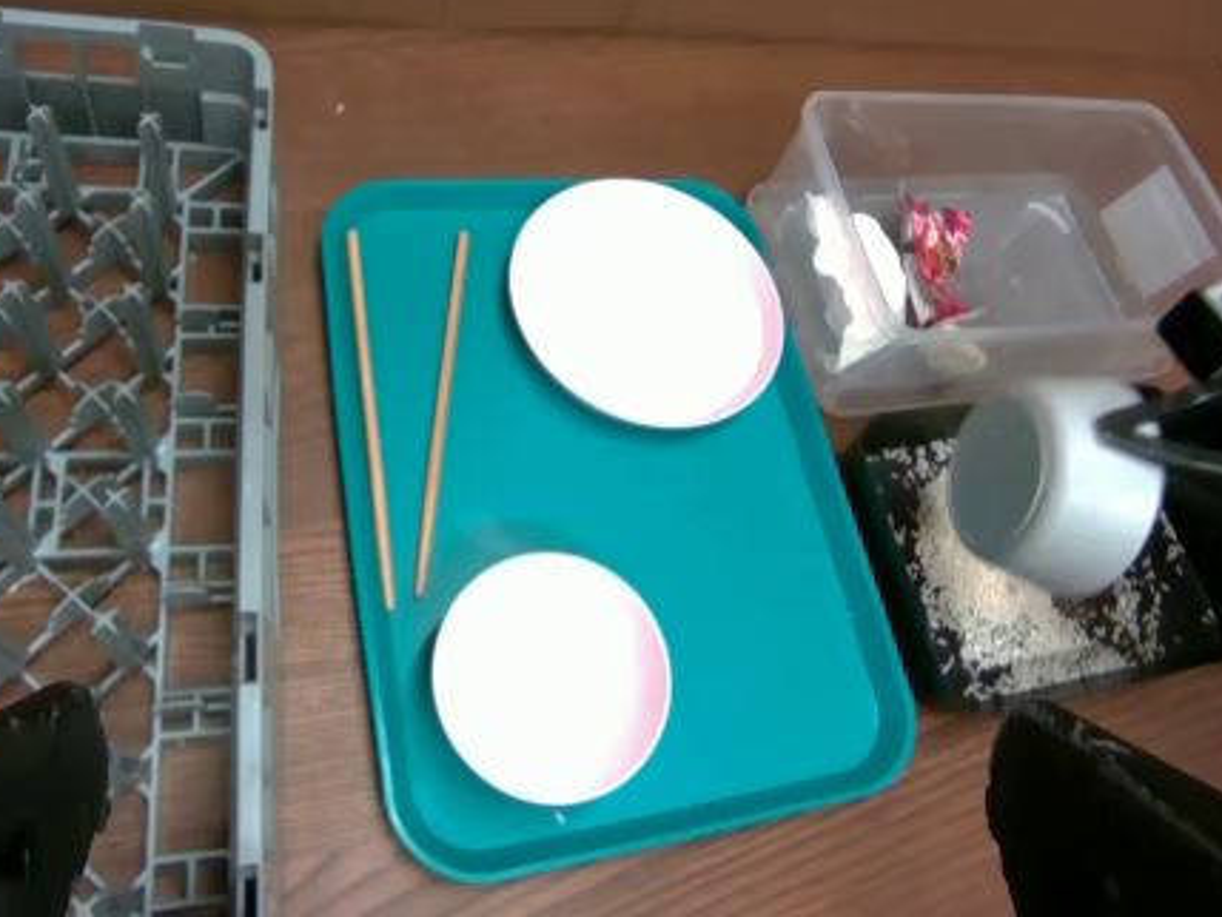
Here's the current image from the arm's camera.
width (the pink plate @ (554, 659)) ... 11.9 centimeters
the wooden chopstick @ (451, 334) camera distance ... 57.1 centimeters
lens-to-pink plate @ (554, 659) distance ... 47.7 centimeters
